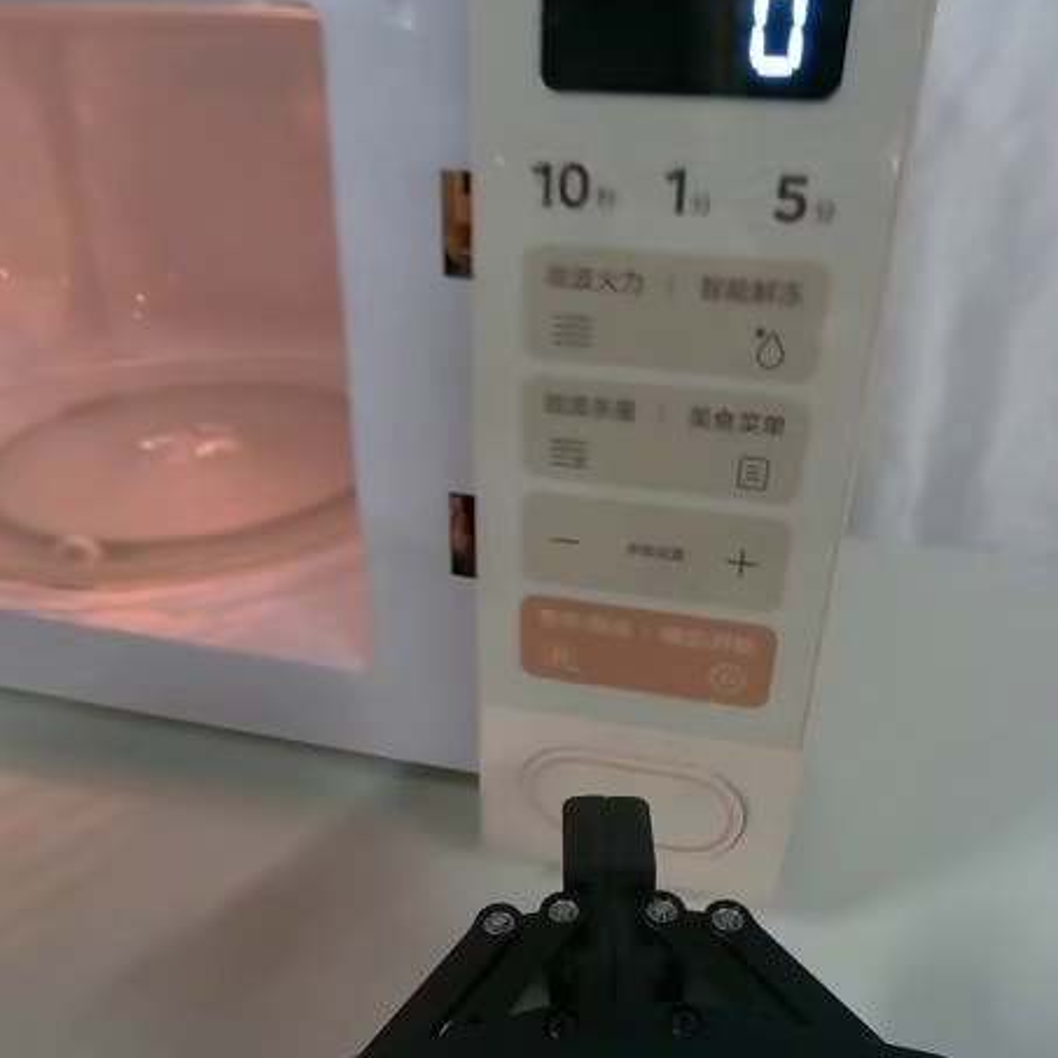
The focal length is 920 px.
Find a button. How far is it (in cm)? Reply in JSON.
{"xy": [694, 811], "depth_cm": 23.0}
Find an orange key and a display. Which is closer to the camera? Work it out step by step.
Orange key: at (641, 652), depth: about 21.2 cm
Display: at (697, 19), depth: about 15.5 cm
Compare the depths: 15.5 < 21.2
Closer to the camera: display
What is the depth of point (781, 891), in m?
0.263
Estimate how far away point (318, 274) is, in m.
0.526
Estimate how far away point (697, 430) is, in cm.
18.7
